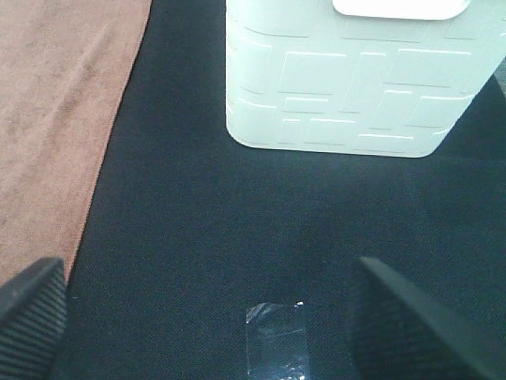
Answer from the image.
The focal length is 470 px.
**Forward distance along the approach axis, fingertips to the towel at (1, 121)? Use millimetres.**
Around 366 millimetres forward.

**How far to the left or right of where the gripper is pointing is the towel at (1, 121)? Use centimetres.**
It comes to 19.9 centimetres to the left.

